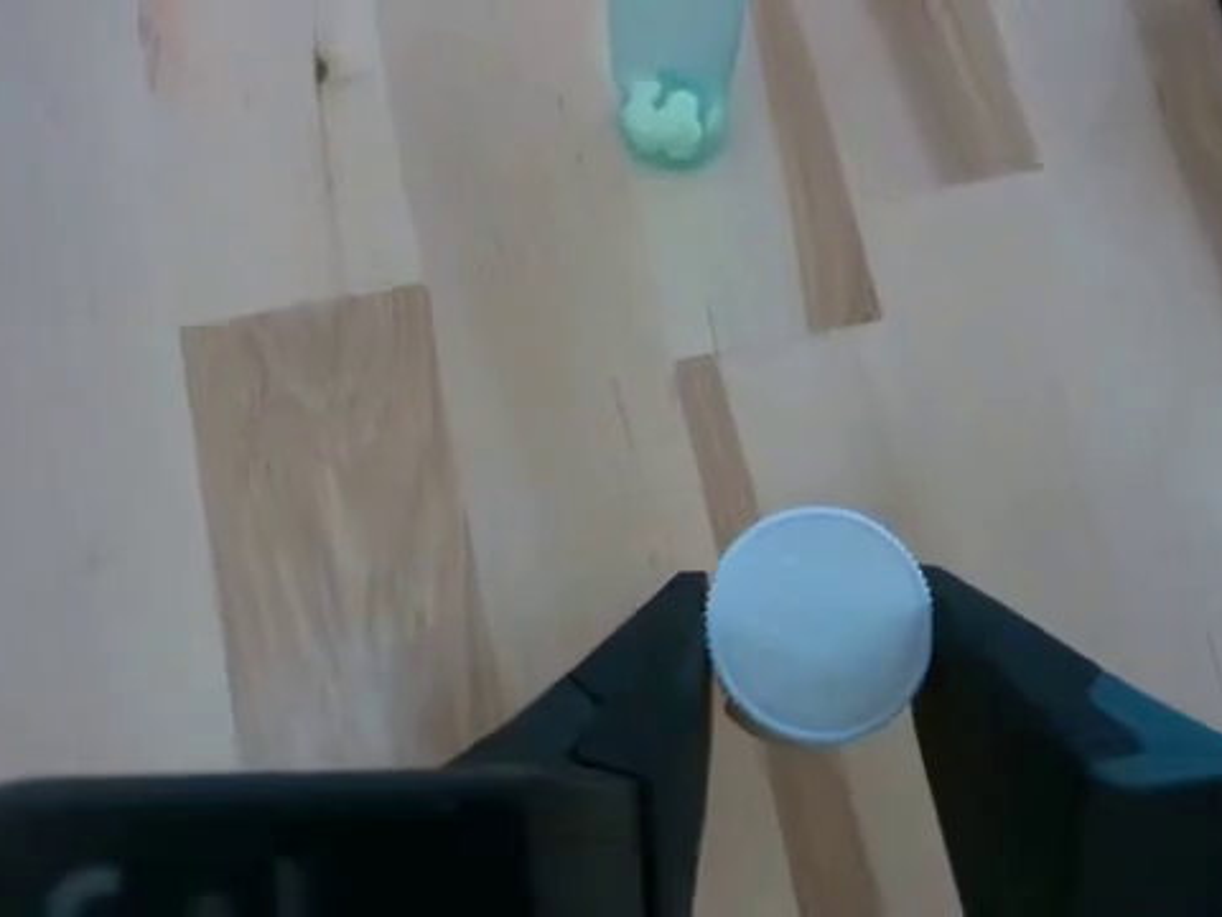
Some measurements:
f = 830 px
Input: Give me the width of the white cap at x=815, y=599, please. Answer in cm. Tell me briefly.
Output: Close to 2.5 cm.
